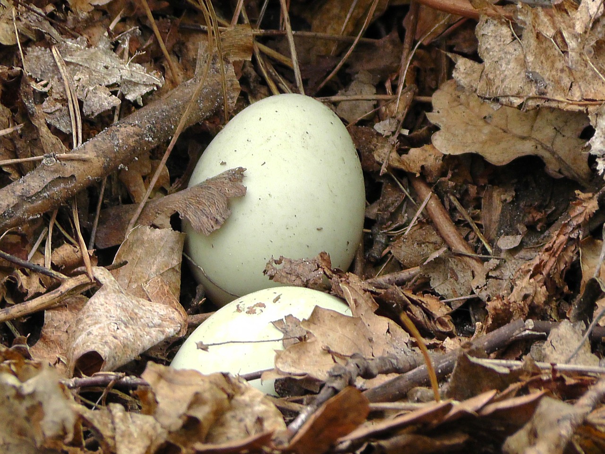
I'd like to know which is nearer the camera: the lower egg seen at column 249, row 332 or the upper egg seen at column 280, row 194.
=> The lower egg
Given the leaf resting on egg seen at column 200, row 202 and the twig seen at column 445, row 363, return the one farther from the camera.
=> The leaf resting on egg
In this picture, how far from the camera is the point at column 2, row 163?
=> 22.5 centimetres
